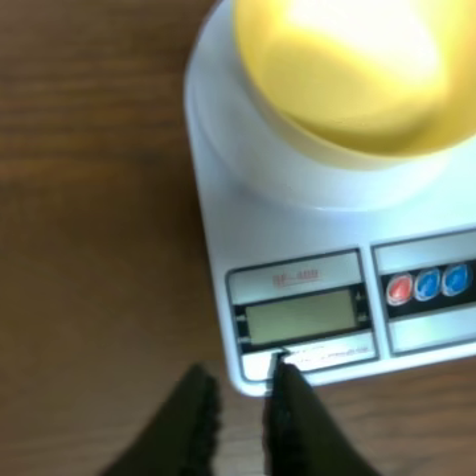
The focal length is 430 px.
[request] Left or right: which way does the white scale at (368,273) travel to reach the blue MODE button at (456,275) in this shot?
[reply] right
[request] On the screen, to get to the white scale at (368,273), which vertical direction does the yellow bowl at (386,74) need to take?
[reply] down
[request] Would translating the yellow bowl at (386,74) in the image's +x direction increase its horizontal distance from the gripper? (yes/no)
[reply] Yes
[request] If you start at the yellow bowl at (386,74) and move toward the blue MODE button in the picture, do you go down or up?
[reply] down
